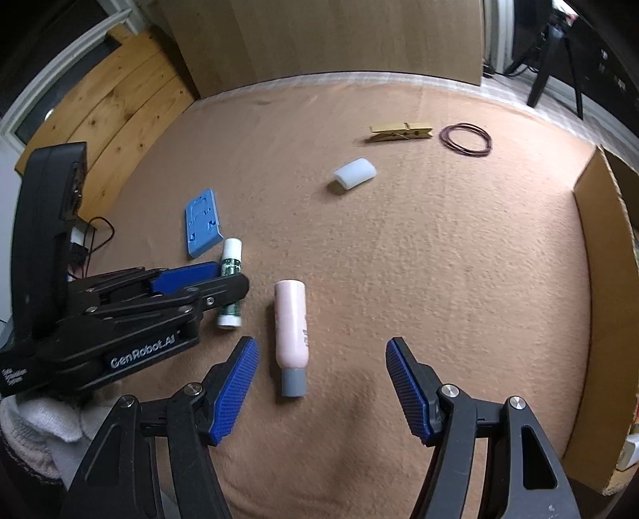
| the tan cloth distance from viewpoint (cm) | 14.7 |
| real distance the white bottle at (291, 335) to the tan cloth at (462, 256) (cm) | 12.3 |
| camera-to-white bottle at (291, 335) distance (cm) | 14.1 |
| the white bottle at (291, 335) width (cm) | 1.9 |
